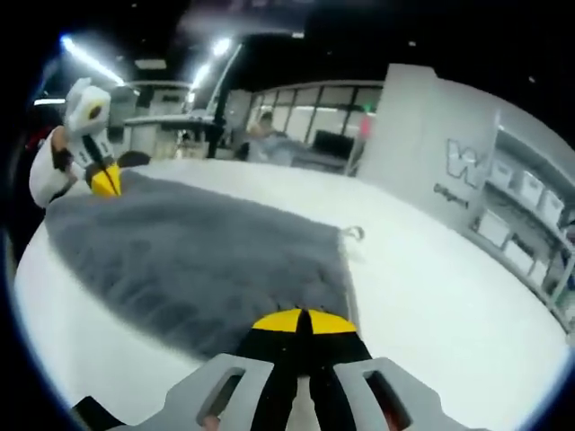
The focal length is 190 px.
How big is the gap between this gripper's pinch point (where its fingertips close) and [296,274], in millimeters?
29

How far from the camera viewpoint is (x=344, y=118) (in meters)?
3.432

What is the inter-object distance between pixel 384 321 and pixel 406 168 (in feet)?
8.587

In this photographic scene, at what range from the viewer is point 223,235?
0.538 feet

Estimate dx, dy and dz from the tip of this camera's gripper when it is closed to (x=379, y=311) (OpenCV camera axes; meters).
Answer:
(0.064, 0.028, 0.029)

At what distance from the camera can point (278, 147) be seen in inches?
86.38

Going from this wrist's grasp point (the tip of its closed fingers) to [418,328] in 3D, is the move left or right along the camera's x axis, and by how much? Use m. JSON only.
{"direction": "right", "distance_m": 0.106}

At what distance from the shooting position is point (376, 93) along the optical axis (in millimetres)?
2774

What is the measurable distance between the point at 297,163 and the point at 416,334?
2.244m

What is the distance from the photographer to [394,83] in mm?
1960

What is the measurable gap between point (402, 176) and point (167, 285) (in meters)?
2.723

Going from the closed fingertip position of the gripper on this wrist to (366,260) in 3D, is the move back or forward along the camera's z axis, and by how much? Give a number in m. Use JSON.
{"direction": "forward", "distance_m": 0.106}

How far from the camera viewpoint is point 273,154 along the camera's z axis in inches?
88.56

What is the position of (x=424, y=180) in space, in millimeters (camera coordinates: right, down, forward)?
(1642, -579, 2079)

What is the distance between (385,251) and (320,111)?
4.479 m

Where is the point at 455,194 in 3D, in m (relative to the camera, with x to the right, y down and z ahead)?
(1.938, -0.370, 1.778)

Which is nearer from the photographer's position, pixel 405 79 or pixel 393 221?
pixel 393 221

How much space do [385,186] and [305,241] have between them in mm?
2622

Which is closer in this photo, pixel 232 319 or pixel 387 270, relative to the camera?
pixel 232 319

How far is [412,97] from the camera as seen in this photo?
1.872 meters

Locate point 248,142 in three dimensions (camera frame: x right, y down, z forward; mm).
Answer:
(-778, -1239, 2632)

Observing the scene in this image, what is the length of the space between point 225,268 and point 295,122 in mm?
5087

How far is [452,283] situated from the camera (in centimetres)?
23.5

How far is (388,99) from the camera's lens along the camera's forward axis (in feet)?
6.878

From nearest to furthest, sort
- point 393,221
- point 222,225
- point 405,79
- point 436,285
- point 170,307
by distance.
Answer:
point 170,307 < point 222,225 < point 436,285 < point 393,221 < point 405,79

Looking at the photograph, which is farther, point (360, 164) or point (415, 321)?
point (360, 164)

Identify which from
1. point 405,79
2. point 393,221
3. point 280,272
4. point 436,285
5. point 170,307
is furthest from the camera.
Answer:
point 405,79
